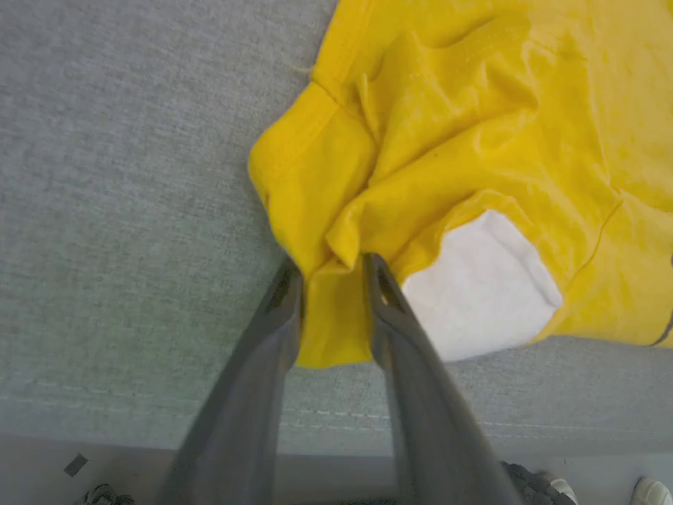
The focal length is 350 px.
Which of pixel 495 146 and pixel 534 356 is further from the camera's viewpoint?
pixel 534 356

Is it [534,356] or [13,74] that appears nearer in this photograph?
[13,74]

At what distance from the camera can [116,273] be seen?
0.092 m

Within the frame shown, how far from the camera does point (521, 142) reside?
124mm

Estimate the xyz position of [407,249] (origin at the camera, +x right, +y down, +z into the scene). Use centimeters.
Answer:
(2.2, -0.1, 10.8)

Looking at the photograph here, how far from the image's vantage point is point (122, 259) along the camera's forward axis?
0.092 m

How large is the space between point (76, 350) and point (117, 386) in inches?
0.64

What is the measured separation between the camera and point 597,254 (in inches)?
5.70

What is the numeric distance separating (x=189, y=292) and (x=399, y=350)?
64 mm

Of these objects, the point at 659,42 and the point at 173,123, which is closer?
the point at 173,123

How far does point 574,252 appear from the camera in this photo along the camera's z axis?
134 millimetres

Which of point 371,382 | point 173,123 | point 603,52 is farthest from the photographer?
point 603,52

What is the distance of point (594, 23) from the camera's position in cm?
14.0

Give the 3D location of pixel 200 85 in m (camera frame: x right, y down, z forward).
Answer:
(-0.040, -0.049, 0.097)

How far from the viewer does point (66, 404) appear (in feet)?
0.320

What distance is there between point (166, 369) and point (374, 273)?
70 millimetres

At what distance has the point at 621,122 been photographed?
0.500 ft

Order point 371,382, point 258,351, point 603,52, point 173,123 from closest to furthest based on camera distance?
1. point 258,351
2. point 173,123
3. point 371,382
4. point 603,52

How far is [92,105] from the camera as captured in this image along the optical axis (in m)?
0.087

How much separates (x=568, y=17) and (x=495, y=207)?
89 millimetres

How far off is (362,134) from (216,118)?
44mm

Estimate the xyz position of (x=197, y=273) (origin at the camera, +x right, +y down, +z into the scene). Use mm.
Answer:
(-42, 6, 100)

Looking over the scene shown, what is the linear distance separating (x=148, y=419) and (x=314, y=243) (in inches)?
3.07
